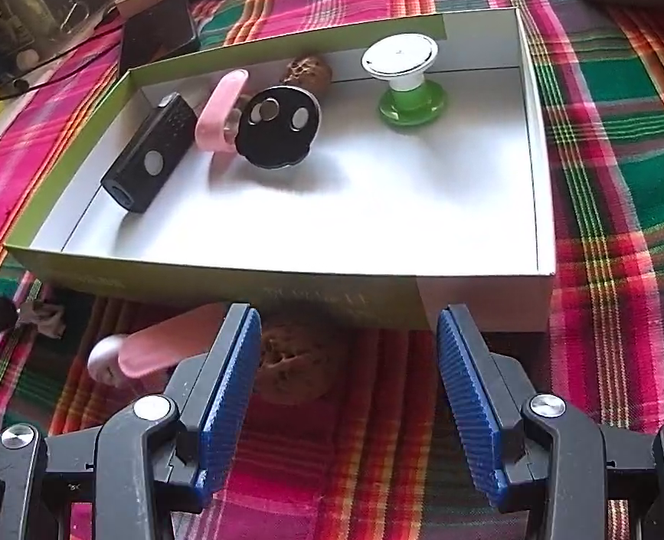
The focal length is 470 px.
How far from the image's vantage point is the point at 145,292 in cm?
18.1

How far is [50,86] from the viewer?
410 mm

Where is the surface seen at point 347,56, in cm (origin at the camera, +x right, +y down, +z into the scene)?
(0.8, -11.0, 22.7)

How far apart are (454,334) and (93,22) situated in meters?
0.633

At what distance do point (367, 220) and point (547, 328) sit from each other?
0.267 feet

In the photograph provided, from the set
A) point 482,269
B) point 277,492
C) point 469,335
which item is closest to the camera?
point 469,335

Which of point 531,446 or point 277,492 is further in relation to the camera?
point 277,492

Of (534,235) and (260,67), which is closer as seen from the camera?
(534,235)

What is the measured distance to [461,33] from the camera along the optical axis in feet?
0.658

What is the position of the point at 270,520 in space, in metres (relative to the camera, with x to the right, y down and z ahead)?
(-0.019, 0.080, 0.133)

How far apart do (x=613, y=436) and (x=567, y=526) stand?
0.096ft

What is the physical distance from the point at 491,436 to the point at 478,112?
16.4cm

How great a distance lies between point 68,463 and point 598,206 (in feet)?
0.592

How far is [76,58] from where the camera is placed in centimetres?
43.7

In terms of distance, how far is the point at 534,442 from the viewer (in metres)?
0.077

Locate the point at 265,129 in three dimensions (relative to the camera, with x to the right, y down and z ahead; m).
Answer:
(-0.032, -0.066, 0.213)

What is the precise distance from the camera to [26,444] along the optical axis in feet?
0.225

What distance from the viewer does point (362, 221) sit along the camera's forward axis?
0.186 meters

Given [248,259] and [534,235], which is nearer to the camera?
[534,235]

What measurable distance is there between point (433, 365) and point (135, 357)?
10.1 centimetres

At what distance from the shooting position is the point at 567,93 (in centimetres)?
19.3

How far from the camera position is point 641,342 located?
0.126m

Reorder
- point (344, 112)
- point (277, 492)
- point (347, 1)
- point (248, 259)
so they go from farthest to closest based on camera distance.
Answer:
point (347, 1), point (344, 112), point (248, 259), point (277, 492)
